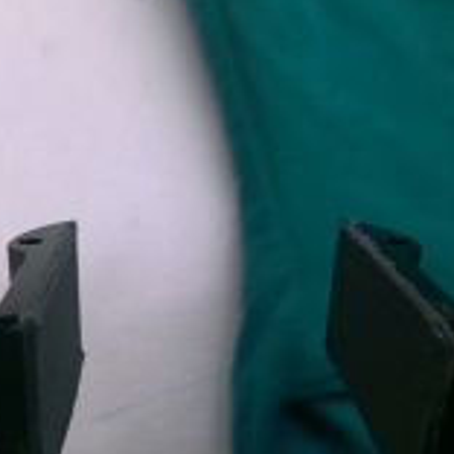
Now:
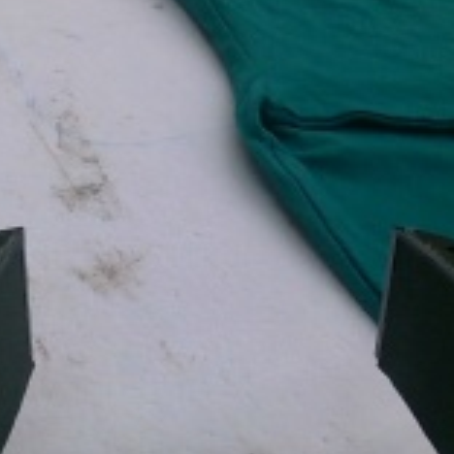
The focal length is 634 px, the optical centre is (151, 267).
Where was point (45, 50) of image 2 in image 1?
out of view
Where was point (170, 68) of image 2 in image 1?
[136, 178]
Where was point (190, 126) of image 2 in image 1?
[148, 370]
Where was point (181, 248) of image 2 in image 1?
out of view
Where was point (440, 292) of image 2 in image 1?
on the gripper
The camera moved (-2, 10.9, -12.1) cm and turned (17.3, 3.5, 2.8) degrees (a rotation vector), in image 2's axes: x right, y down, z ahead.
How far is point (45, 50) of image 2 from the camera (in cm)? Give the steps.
Same point in image 1: out of view, so can't triangulate
Depth ≈ 27.2 cm
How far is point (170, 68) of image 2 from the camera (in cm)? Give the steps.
Same point in image 1: (136, 178)
Lens distortion: small
Without the rotation = (136, 178) rotated by (-17.3, -3.5, -2.8) degrees = (97, 373)
Disparity in y = 373 - 68 = 305 px
Pixels from centre = 373 - 267 = 106 px
Depth = (focal length × move down - pixels from centre × move ahead) / disparity = (634 × 10.9 - 106 × (-12.1)) / 305 = (6910.6 - (-1282.6)) / 305 = 8193.2 / 305 = 26.9 cm
